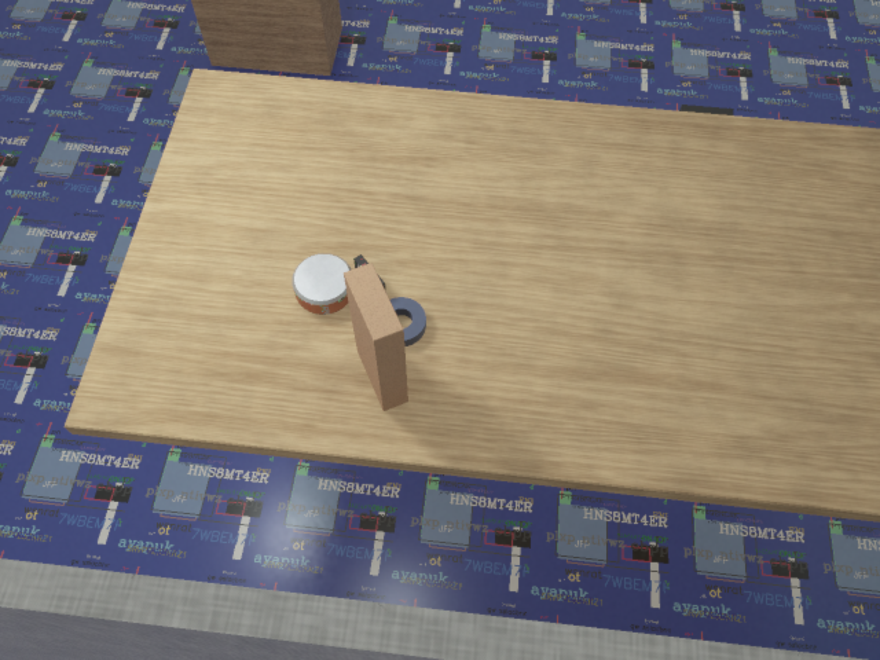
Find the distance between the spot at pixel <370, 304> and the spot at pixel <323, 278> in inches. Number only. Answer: 9.1
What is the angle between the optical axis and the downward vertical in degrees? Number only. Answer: 29
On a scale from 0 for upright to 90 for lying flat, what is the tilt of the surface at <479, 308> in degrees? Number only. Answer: 90
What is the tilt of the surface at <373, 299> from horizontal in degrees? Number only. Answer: 0
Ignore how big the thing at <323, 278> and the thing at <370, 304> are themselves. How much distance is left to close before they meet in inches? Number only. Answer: 2.7
